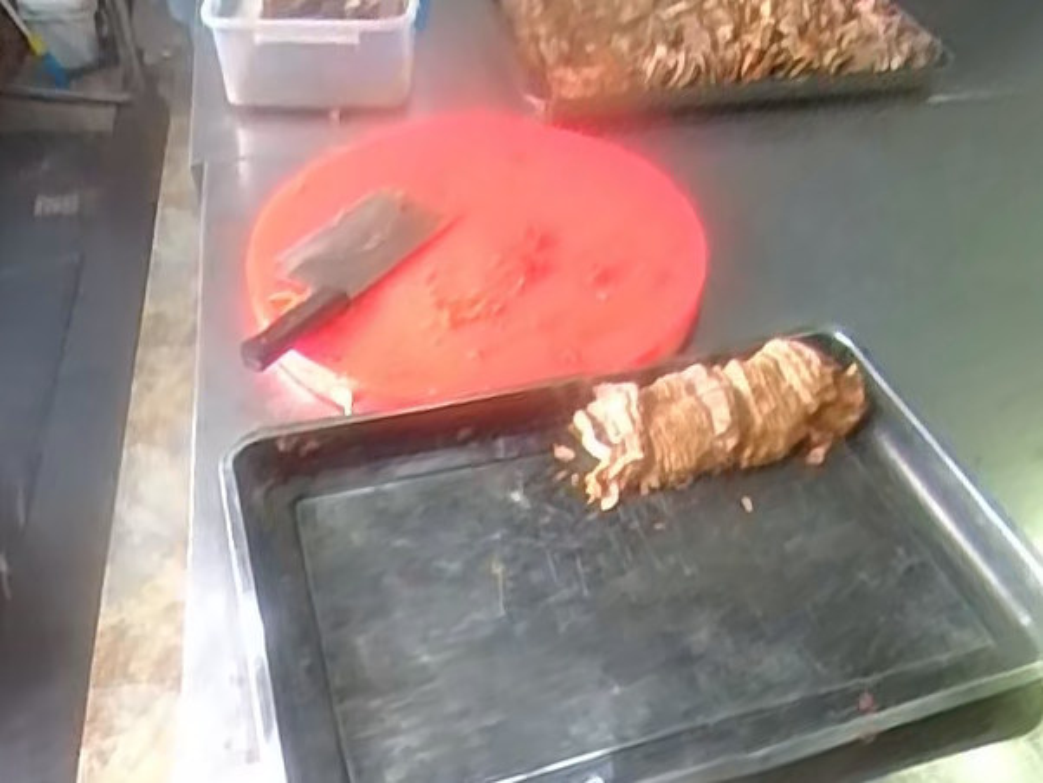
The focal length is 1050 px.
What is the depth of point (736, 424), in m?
0.876
